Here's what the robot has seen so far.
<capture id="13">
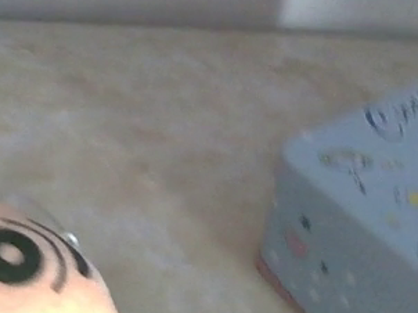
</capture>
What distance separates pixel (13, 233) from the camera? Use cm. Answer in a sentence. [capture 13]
It's about 17.0 cm away.
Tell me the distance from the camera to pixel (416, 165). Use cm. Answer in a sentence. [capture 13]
The depth is 23.5 cm.
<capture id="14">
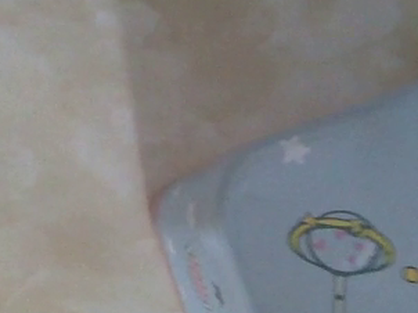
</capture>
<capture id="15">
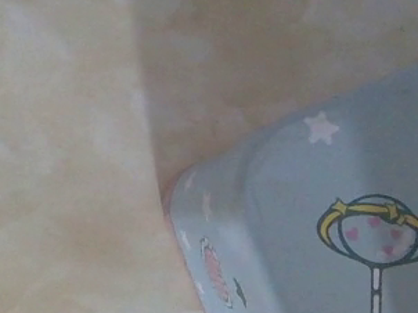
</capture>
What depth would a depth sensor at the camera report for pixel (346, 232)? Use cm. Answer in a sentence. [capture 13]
The camera is 21.4 cm from pixel (346, 232).
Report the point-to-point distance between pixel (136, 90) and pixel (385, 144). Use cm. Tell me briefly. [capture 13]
Around 19.9 cm.
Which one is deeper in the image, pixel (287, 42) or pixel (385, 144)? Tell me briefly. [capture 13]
Probably pixel (287, 42).
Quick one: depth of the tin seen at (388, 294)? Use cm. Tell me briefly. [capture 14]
Roughly 11.1 cm.
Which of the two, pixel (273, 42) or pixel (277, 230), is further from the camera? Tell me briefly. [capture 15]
Looks like pixel (273, 42).
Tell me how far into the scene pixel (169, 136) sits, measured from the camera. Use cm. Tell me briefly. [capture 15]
16.6 cm from the camera.
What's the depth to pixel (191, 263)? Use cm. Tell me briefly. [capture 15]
Looks like 15.4 cm.
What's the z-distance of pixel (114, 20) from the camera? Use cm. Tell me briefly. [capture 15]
16.5 cm.
